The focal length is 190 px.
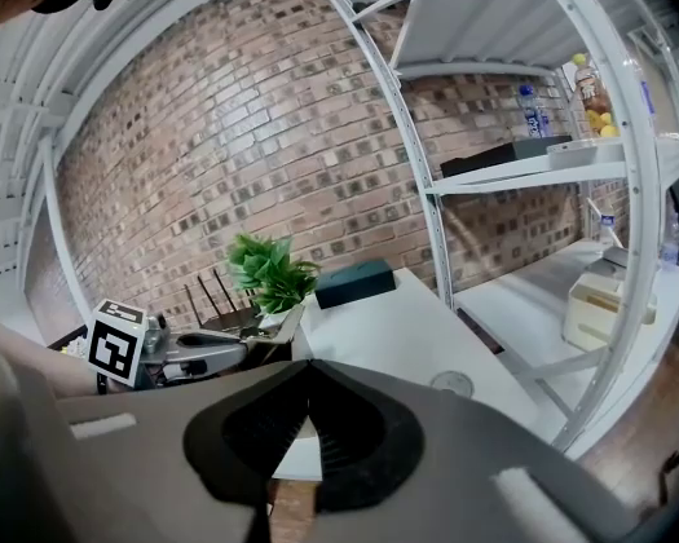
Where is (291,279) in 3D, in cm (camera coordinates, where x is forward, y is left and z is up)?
(44.4, 11.1, -2.0)

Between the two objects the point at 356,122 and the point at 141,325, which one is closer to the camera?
the point at 141,325

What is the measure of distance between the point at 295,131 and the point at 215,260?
590 mm

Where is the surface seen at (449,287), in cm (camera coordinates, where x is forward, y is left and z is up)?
(66.4, -39.2, -5.8)

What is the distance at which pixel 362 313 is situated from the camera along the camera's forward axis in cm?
50.6

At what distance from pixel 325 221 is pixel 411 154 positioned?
0.356 m

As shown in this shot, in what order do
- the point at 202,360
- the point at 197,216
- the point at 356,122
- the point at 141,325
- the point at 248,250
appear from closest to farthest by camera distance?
the point at 141,325 < the point at 202,360 < the point at 248,250 < the point at 356,122 < the point at 197,216

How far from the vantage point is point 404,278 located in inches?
24.33

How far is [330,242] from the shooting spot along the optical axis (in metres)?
0.682

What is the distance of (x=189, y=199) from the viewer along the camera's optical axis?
2.067 feet

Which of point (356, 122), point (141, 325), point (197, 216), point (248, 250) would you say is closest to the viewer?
point (141, 325)

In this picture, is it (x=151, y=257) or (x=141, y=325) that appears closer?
(x=141, y=325)

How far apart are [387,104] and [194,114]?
0.743 metres

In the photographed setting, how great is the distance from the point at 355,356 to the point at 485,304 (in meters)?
0.497

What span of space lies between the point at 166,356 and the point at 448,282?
76.3 cm

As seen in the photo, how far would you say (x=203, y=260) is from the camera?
0.708 meters

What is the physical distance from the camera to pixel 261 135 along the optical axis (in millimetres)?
567

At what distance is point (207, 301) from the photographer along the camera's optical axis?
76.6 centimetres

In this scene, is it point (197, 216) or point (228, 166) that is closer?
point (228, 166)

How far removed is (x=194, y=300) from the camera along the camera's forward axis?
2.513 ft

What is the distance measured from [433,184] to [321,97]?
0.472m

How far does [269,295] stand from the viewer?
1.394ft

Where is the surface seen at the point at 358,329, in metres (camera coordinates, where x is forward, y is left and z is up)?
(0.448, -0.046, -0.134)
